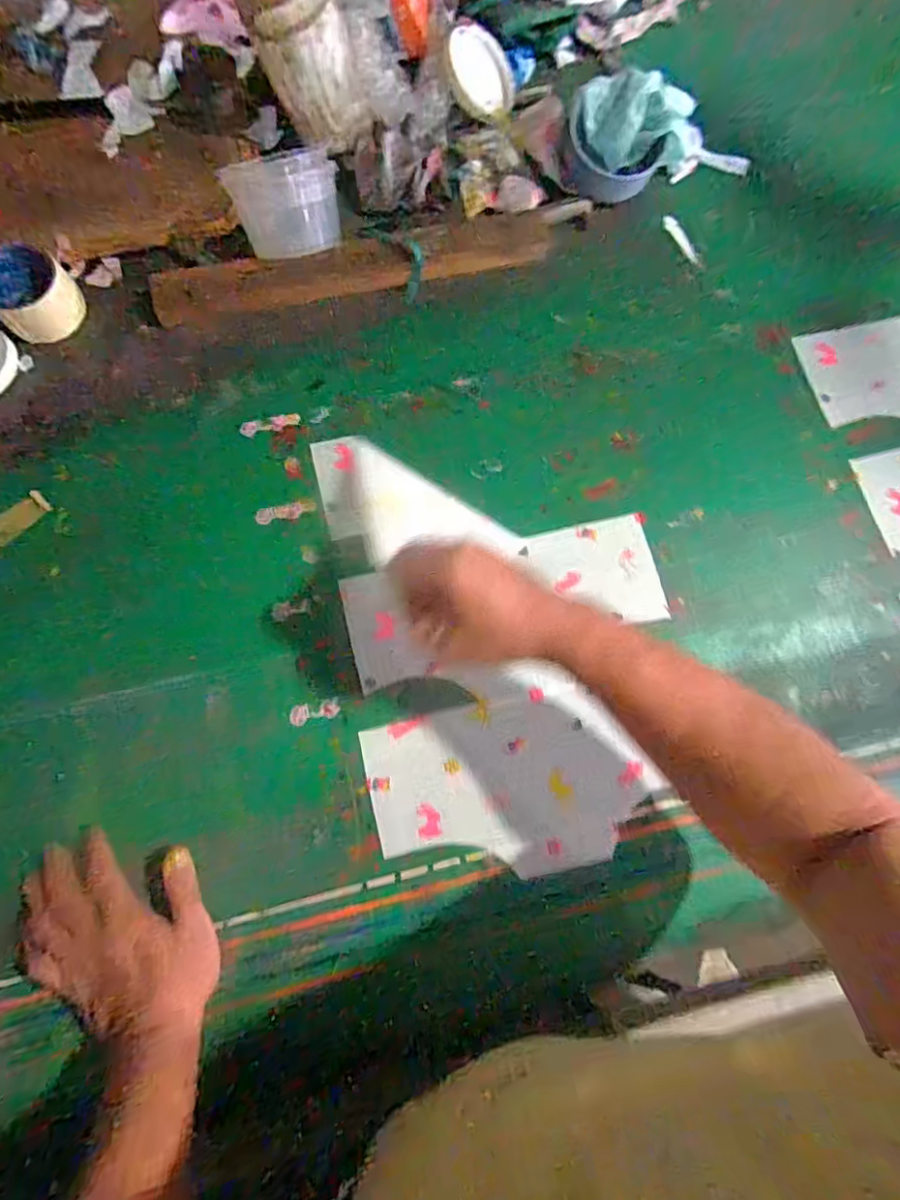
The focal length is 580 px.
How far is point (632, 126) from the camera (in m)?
0.623
